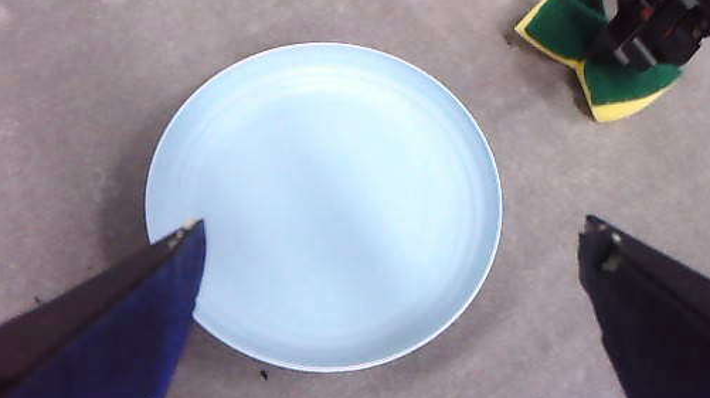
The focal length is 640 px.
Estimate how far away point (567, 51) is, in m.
0.46
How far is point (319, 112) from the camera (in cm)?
42.0
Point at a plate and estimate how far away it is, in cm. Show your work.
Location: (325, 201)
Edge pixels: (244, 59), (411, 352)
Apparent span = sqrt((411 - 244)^2 + (352 - 59)^2) = 337 px
True span ≈ 20.4 cm
Distance = focal length * true span / apparent span = 640 * 20.4 / 337 = 38.7 cm
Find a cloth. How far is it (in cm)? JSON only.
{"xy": [571, 24], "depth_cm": 45.7}
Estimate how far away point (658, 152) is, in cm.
45.0
